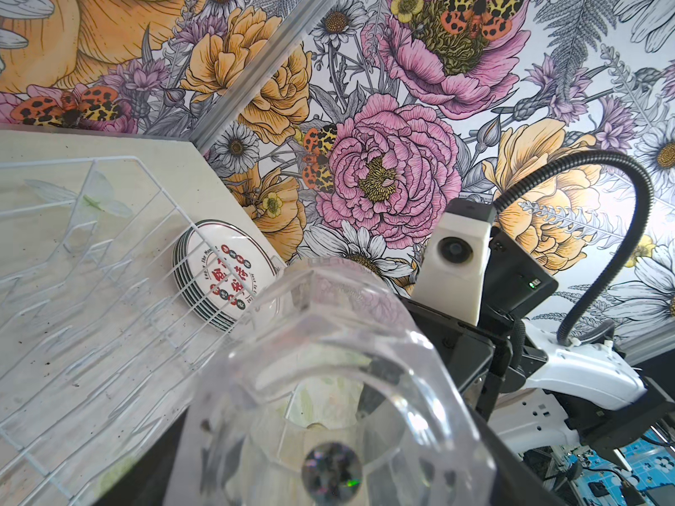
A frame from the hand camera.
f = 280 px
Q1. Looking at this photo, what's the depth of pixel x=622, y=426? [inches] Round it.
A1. around 15 inches

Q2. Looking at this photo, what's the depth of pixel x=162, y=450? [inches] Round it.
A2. around 3 inches

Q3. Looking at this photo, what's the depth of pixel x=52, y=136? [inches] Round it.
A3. around 15 inches

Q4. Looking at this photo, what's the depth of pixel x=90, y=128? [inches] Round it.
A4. around 19 inches

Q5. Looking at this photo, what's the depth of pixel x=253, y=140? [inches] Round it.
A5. around 28 inches

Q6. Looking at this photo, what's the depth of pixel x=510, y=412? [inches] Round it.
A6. around 18 inches

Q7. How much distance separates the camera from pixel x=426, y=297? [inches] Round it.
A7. around 9 inches

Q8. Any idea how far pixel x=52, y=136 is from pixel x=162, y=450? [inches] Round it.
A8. around 21 inches

